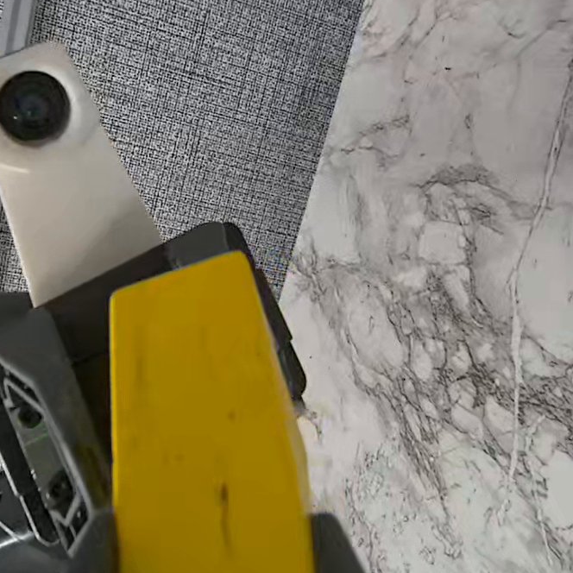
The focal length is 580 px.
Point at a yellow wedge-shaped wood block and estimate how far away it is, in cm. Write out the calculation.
Location: (210, 457)
Edges: (114, 459), (300, 445)
Size in pixels = sqrt((300 - 114)**2 + (459 - 445)**2) = 187 px
Physical size ~ 3.0 cm
Distance from the camera = focal length * physical size / size in pixels = 580 * 3.0 / 187 = 9.3 cm
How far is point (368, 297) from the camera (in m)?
0.571
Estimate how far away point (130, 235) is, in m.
0.201
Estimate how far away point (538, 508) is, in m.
0.355
